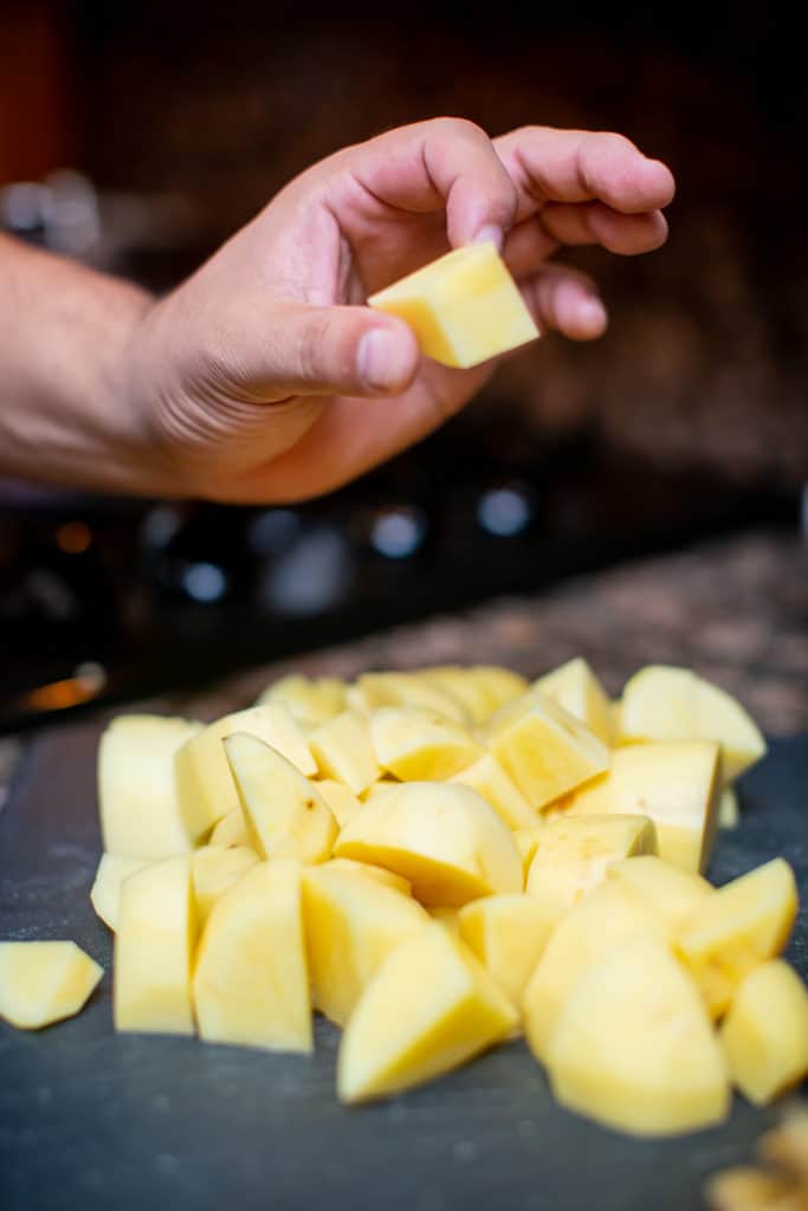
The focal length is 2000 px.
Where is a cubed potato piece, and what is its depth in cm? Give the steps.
Pixel: (639, 1047)
Opposite edges: (602, 957), (674, 1133)
Span in pixels = √((674 − 602)² + (1133 − 957)²) = 190 px
Real span ≈ 3.8 cm
Distance = focal length × real span / span in pixels = 2000 × 3.8 / 190 = 40.0 cm
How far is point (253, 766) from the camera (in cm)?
45.5
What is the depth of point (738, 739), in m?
0.534
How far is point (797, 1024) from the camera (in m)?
0.404
